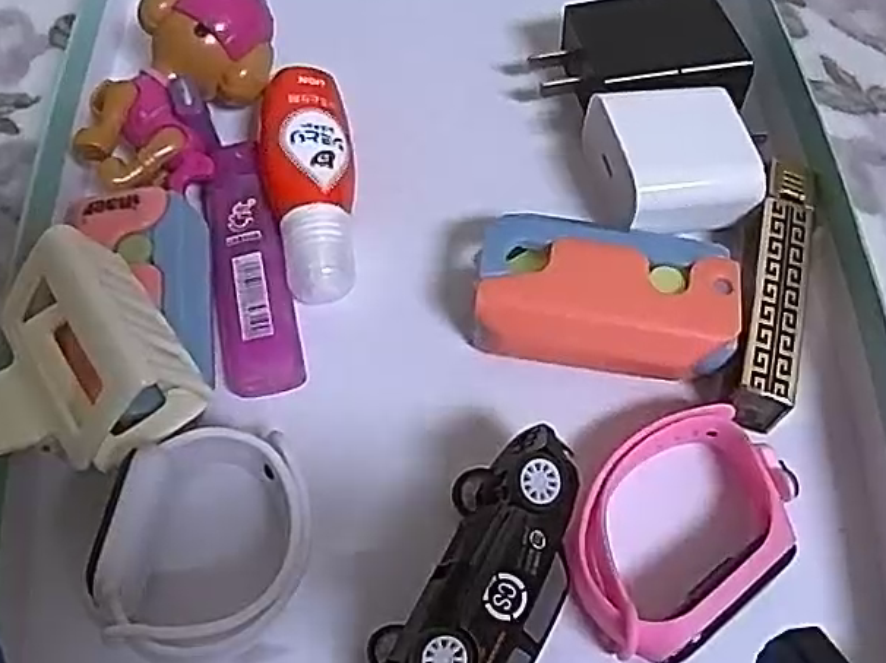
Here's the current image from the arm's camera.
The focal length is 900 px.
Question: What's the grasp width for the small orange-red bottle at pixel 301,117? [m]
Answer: 0.025

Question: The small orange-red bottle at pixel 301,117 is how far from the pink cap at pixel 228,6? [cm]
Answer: 4.5

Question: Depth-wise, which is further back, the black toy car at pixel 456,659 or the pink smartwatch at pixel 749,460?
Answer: pink smartwatch

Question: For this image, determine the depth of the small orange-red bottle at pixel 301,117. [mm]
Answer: 251

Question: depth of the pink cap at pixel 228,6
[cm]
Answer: 25.6

